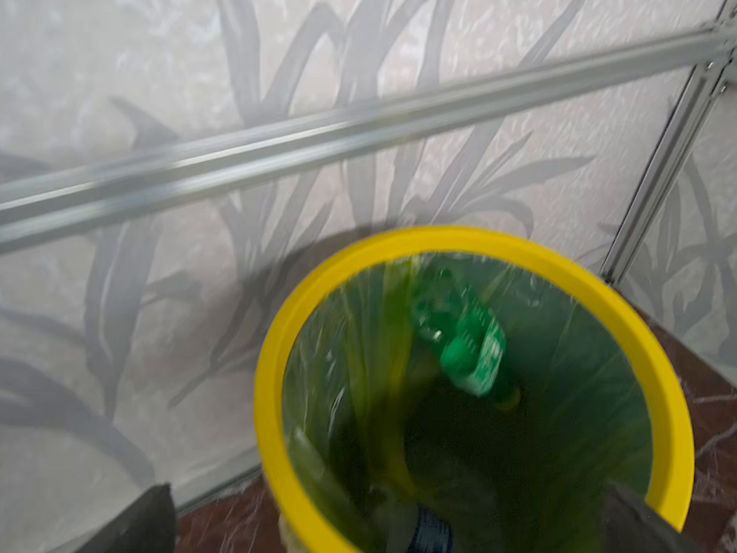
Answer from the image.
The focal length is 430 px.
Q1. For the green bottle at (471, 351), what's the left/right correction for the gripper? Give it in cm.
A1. Right by 7.9 centimeters.

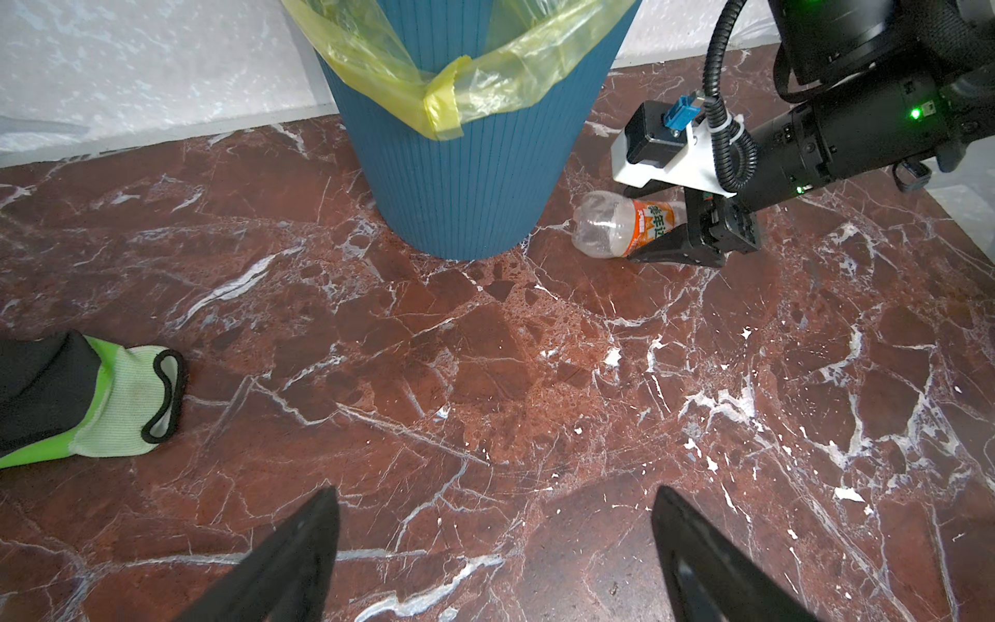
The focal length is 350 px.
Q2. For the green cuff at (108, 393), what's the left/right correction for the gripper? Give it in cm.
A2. Left by 30.6 centimeters.

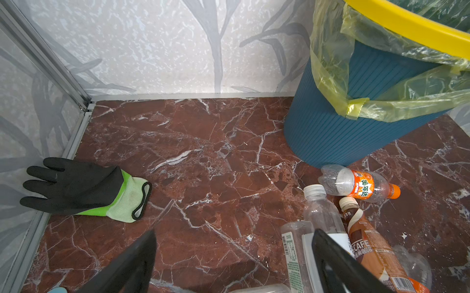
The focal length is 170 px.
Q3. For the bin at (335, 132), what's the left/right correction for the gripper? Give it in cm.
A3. Right by 18.9 centimeters.

